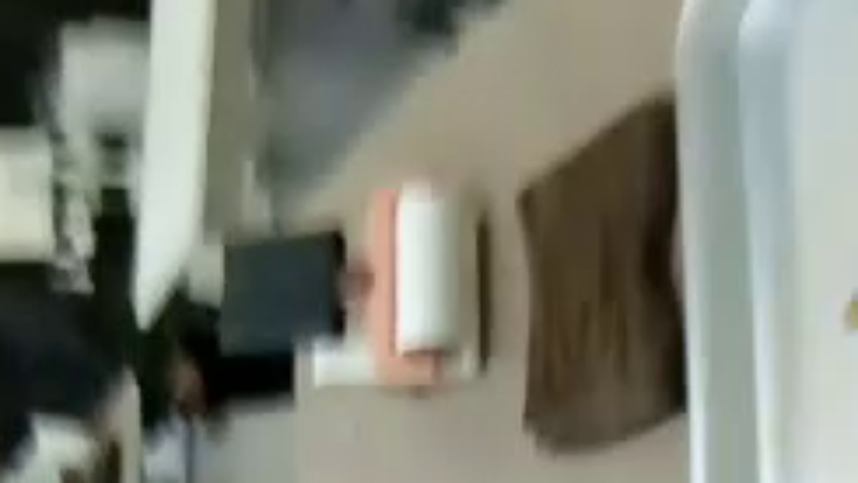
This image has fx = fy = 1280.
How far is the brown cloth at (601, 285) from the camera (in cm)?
68.8
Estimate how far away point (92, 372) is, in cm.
277.9
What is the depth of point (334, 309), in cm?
82.7
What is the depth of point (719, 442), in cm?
53.1
